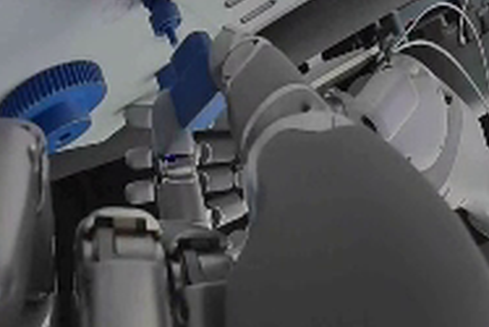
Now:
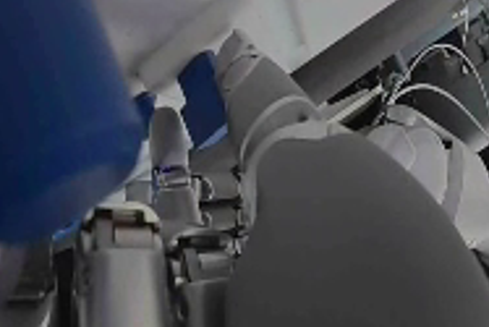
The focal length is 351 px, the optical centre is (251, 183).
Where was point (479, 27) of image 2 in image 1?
out of view
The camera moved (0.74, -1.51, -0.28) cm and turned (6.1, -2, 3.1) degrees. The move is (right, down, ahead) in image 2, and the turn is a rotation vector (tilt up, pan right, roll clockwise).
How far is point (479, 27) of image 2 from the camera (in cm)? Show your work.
In image 1: out of view, so can't triangulate
Depth: about 124.4 cm
